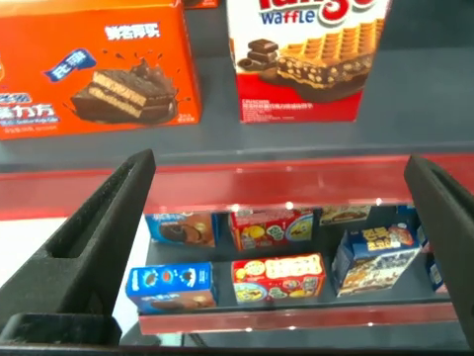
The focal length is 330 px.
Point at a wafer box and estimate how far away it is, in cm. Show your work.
Pixel: (308, 59)
Opposite edges: (233, 61), (373, 61)
Size in pixels = 373 - 233 = 140 px
Real size ≈ 9.3 cm
Depth = focal length · real size / size in pixels = 330 · 9.3 / 140 = 21.9 cm
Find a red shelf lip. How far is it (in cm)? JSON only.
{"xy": [37, 188], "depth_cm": 24.3}
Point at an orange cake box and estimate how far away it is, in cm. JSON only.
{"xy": [86, 80], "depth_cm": 22.0}
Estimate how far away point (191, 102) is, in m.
0.241
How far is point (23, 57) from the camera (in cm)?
20.5
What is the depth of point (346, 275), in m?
0.464
